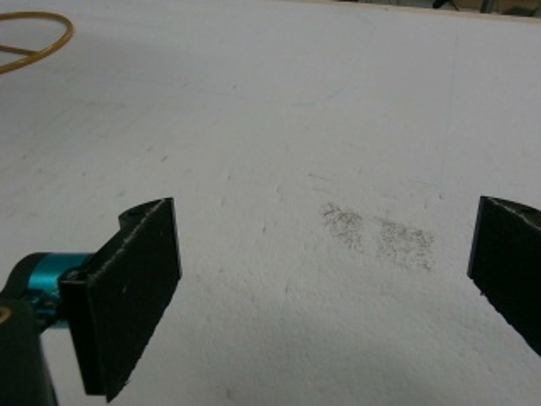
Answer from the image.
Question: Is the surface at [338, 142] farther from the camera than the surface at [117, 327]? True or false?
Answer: true

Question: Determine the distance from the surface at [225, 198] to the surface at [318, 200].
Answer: 1.8 inches

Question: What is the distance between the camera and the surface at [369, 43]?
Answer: 12.3 inches

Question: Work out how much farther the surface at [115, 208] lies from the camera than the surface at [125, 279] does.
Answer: 4.4 inches

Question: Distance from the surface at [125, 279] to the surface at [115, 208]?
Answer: 4.8 inches

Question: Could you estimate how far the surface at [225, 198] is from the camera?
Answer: 7.3 inches

